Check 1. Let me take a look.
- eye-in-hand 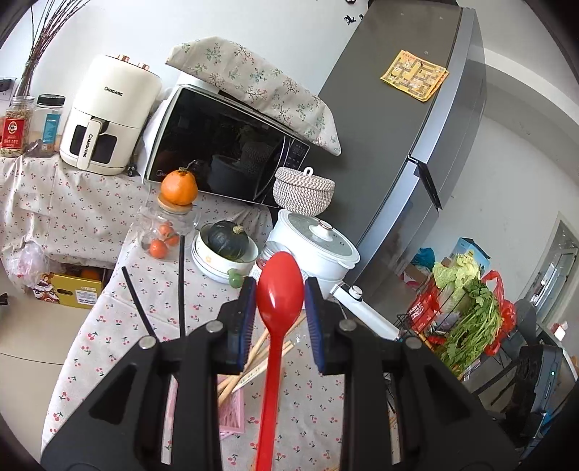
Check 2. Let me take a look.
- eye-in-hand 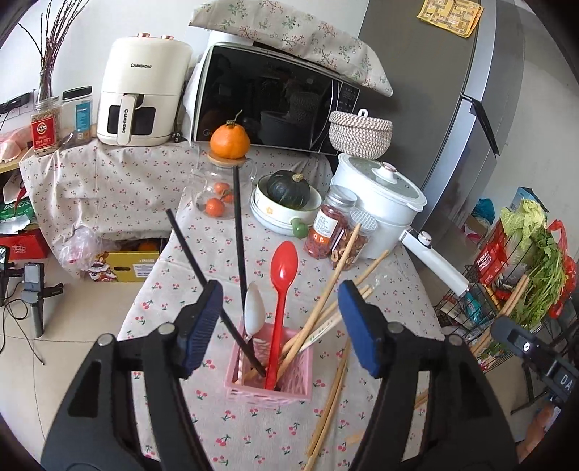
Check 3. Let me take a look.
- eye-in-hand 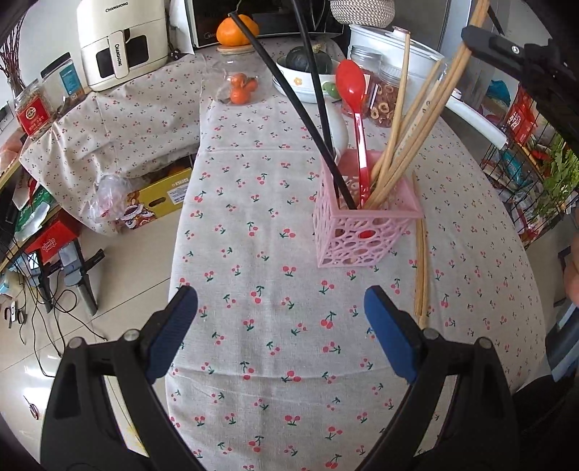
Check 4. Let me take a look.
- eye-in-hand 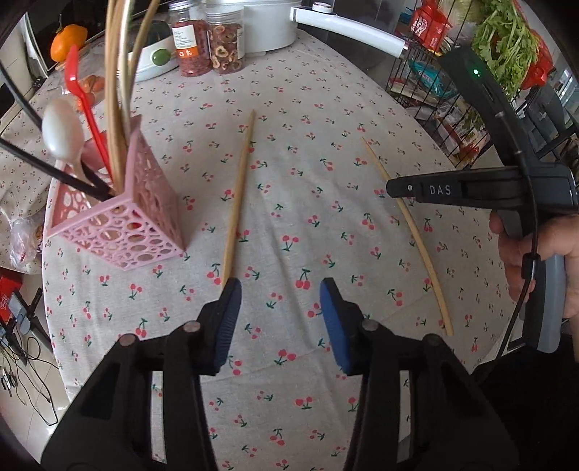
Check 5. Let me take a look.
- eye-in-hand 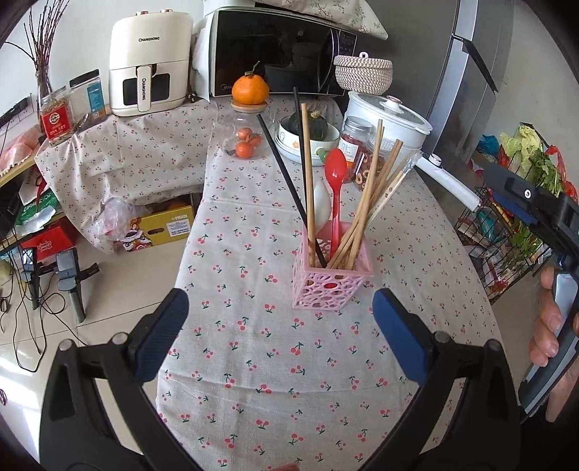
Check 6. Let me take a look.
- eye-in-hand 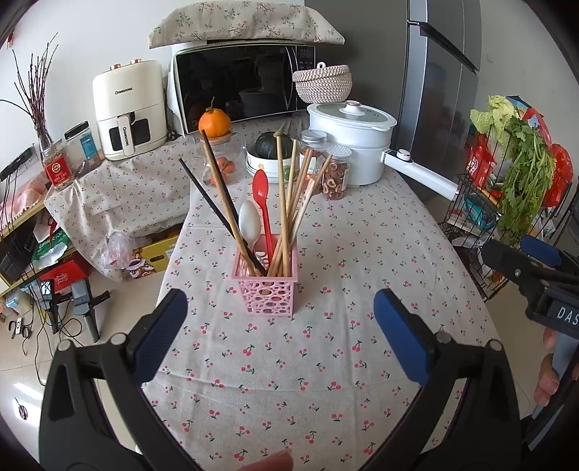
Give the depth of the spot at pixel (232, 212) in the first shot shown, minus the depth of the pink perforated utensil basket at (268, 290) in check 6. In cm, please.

45.4 centimeters.

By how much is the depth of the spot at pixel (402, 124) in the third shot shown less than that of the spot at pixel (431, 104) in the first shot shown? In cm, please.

39.5 centimeters.

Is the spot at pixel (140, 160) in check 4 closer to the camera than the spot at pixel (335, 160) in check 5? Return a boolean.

True

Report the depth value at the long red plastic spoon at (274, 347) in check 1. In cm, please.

10.8 centimeters.

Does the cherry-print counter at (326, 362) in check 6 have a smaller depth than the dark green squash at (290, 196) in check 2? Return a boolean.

True

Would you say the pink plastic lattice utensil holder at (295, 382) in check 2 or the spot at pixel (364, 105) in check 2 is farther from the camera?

The spot at pixel (364, 105) in check 2.

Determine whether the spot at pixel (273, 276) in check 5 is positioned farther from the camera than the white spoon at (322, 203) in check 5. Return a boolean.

True

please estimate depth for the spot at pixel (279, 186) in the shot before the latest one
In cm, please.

44.7 centimeters.

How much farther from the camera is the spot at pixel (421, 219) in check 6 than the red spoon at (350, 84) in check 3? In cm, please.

30.5 centimeters.

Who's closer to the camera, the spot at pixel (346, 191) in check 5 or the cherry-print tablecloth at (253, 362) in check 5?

The cherry-print tablecloth at (253, 362) in check 5.

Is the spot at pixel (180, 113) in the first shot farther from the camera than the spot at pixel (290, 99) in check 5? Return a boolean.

False

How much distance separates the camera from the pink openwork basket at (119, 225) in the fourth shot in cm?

11.2 centimeters.

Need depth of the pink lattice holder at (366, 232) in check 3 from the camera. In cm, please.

17.2 centimeters.

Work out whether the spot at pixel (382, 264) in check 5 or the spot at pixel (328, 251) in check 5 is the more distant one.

The spot at pixel (382, 264) in check 5.

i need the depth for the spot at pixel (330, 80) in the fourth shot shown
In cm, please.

30.6 centimeters.

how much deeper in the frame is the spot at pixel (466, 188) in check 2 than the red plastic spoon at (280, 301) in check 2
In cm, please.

47.2 centimeters.

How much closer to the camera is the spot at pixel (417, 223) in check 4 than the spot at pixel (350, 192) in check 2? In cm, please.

19.7 centimeters.

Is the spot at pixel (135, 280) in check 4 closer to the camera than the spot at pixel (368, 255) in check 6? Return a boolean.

True

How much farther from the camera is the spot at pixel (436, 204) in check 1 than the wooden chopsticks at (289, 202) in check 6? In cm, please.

68.1 centimeters.

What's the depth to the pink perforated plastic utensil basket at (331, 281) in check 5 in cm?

22.8 centimeters.

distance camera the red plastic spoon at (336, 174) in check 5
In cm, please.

23.7 centimeters.

